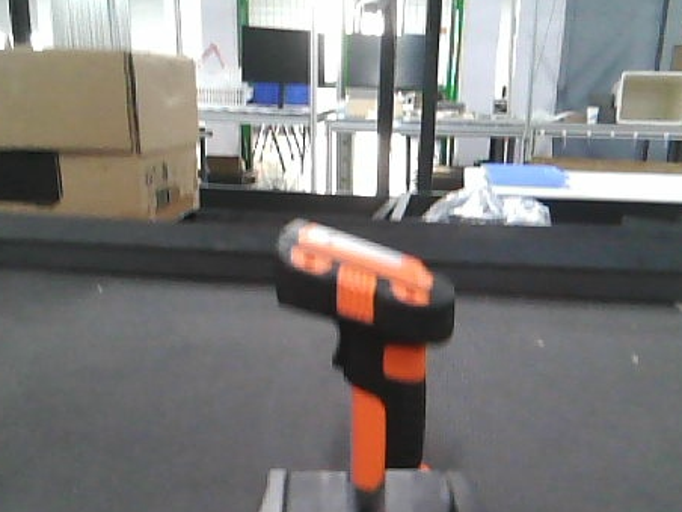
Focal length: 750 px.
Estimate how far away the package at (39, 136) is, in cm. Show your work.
Actual size: about 21.7 cm
Edge pixels: (38, 211), (41, 51)
Size in pixels = sqrt((41 - 38)^2 + (211 - 51)^2) = 160 px
Depth = focal length * actual size / size in pixels = 750 * 21.7 / 160 = 101.7 cm
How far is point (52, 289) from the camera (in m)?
0.963
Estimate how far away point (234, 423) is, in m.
0.613
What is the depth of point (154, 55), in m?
1.076
